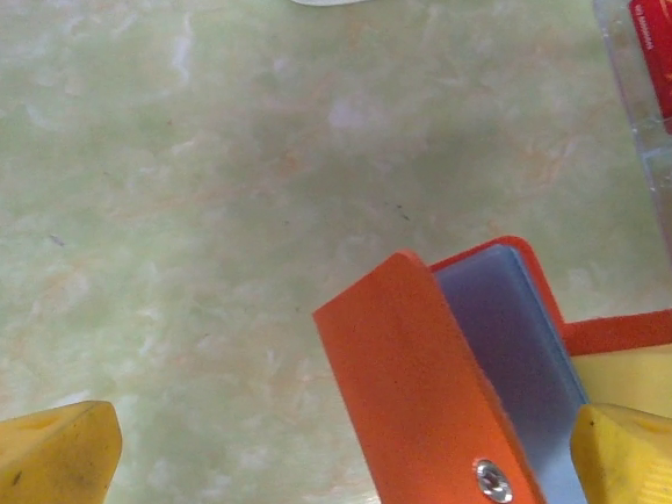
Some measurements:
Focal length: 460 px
Check whether the red credit card seen at (670, 11) sits less than 50 cm away from the jaw tips.
Yes.

